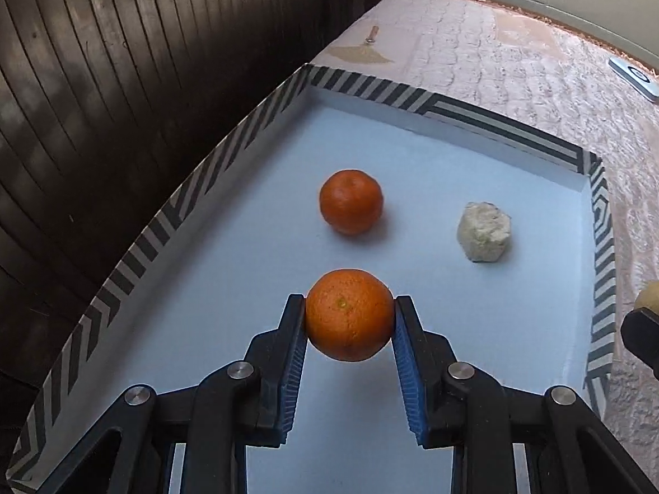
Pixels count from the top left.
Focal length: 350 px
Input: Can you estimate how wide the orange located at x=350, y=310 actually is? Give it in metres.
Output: 0.029 metres
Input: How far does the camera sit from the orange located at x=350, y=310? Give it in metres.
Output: 0.103 metres
